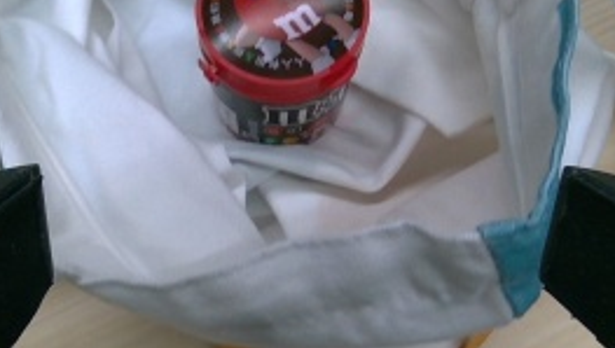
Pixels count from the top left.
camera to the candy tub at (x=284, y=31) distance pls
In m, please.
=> Approximately 0.181 m.
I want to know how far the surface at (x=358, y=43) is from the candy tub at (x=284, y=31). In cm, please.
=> Best guess: 2.7 cm.
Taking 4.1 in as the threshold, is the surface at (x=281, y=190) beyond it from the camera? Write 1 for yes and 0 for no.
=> 1
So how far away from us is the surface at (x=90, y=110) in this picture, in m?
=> About 0.186 m from the camera.
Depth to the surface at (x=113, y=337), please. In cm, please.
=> Depth: 21.9 cm.
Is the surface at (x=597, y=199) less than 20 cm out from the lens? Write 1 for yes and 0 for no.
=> 1
